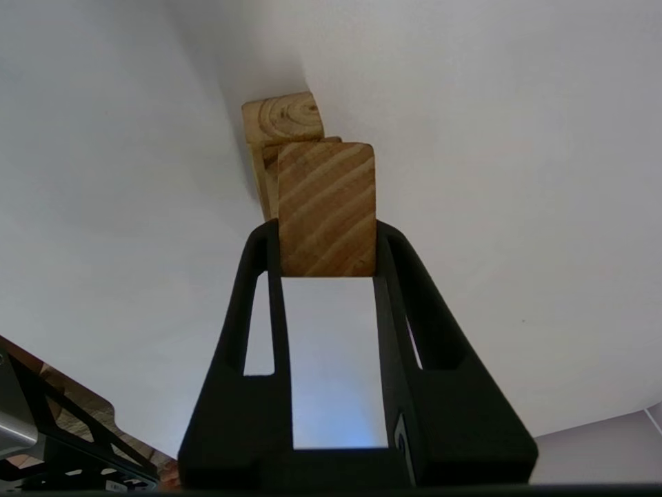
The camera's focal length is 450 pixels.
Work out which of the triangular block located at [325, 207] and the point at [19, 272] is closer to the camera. the triangular block located at [325, 207]
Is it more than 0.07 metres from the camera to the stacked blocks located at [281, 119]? yep
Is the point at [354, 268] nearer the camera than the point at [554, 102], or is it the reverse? the point at [354, 268]
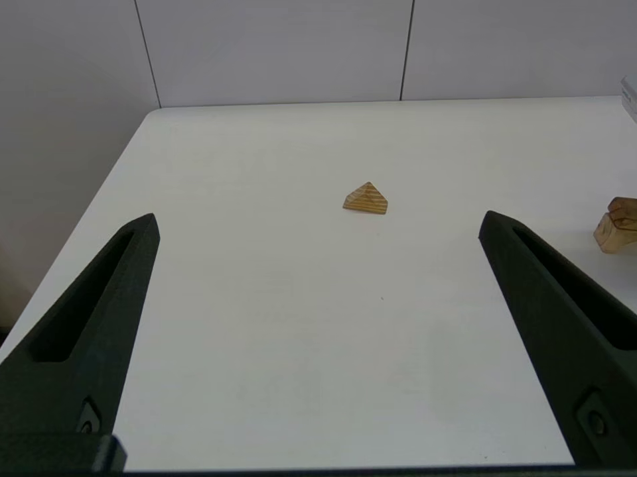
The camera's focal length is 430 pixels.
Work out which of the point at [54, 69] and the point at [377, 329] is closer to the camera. the point at [377, 329]
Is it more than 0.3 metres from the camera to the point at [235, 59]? yep
